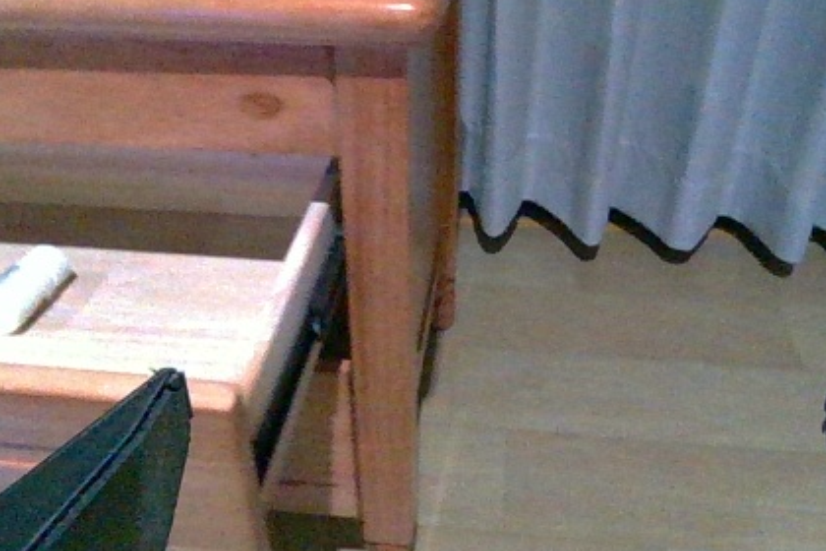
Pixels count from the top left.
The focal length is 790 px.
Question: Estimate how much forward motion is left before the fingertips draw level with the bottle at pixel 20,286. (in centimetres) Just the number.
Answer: 28.8

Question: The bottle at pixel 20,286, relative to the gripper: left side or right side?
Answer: left

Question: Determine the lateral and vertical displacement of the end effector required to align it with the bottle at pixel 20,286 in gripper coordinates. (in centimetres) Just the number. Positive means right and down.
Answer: -24.6, 18.2

